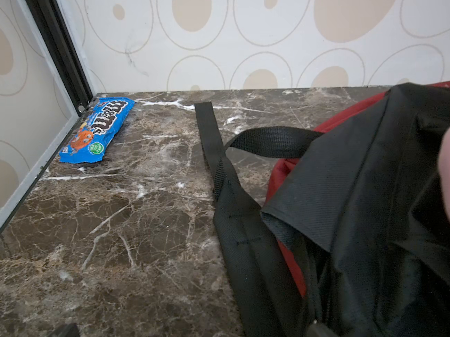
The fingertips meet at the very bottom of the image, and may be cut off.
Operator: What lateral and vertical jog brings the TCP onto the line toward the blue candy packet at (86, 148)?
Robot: 12.7 cm to the left, then 1.5 cm up
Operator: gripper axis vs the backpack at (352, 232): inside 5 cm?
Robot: no
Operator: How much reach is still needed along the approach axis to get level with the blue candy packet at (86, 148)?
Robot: ~21.6 cm
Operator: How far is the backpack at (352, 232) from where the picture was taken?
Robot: ~13.4 cm
